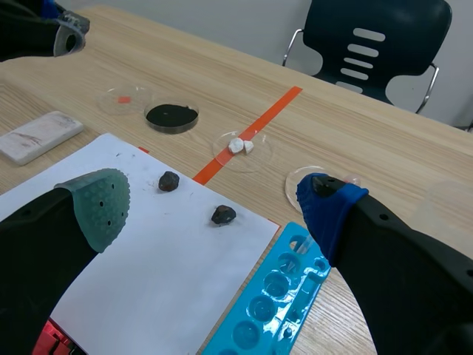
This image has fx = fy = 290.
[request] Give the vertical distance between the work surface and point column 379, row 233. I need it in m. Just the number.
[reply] 0.228
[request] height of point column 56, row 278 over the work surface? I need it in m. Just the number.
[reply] 0.205
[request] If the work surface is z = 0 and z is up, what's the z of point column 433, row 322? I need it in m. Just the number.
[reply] 0.228
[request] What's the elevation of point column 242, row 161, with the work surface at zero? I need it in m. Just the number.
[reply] 0.000
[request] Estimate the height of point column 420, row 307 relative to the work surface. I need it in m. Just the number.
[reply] 0.227
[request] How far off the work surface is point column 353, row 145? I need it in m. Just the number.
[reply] 0.000
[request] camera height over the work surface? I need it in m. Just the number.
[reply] 0.296
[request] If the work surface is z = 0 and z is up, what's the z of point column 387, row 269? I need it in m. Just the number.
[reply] 0.223
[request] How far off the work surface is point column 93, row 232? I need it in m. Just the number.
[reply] 0.202
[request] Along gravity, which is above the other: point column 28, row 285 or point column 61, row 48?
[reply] point column 28, row 285
